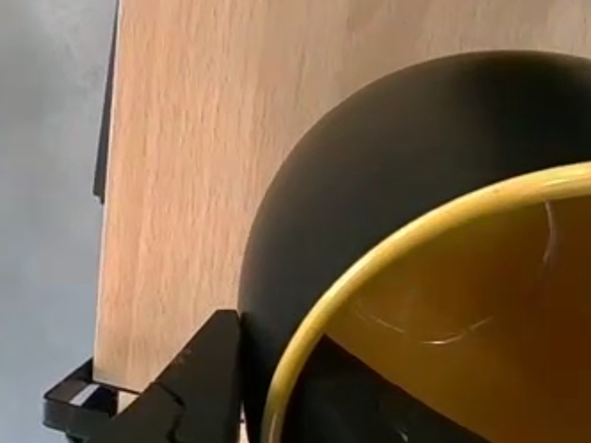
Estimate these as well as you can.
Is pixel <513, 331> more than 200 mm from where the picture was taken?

No.

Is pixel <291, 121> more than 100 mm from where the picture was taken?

Yes.

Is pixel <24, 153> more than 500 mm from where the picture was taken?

Yes.

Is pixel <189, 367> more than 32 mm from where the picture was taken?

Yes.

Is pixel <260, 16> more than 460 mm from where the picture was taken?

No.

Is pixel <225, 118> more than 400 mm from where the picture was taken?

No.

